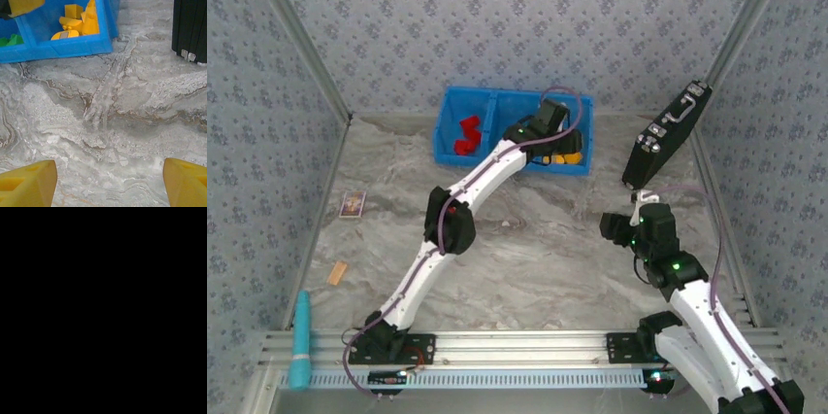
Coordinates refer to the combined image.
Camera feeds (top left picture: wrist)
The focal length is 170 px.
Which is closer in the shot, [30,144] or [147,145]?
[147,145]

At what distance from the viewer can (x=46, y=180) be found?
0.268ft

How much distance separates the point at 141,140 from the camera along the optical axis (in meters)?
0.239

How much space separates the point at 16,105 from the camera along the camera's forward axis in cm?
34.6

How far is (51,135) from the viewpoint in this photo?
28.9cm

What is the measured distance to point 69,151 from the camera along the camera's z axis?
0.266m

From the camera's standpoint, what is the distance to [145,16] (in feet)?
1.143

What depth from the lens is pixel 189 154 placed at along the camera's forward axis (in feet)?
0.699

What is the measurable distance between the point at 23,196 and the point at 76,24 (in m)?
0.351

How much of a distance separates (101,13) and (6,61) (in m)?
0.250

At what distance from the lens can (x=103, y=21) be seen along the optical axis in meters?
0.263

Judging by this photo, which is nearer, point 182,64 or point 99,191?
point 99,191

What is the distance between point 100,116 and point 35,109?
0.134 m

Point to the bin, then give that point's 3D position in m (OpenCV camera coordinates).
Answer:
(73,45), at (-0.053, -0.104, 0.304)

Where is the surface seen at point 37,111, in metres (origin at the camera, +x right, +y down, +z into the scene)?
(-0.125, 0.014, 0.323)

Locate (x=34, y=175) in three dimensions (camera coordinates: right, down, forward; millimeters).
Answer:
(-30, 31, 73)

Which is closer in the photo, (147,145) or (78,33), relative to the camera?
(147,145)

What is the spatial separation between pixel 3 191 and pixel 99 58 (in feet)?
0.990
